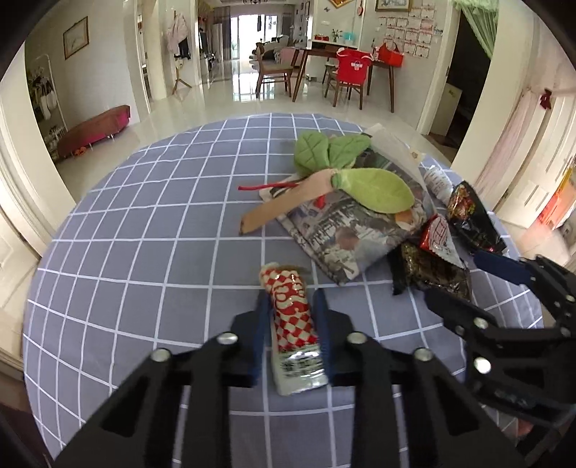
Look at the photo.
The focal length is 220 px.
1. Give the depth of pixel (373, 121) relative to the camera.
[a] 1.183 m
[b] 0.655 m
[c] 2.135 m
[c] 2.135 m
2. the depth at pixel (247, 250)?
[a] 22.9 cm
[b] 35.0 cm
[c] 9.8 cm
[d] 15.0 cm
[d] 15.0 cm
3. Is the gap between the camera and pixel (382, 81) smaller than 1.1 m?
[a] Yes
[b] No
[b] No
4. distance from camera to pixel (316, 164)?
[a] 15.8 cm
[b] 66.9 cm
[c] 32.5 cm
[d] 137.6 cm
[a] 15.8 cm
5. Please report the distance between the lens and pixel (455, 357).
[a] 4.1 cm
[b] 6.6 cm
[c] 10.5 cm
[c] 10.5 cm
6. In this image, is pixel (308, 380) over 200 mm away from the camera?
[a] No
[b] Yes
[a] No
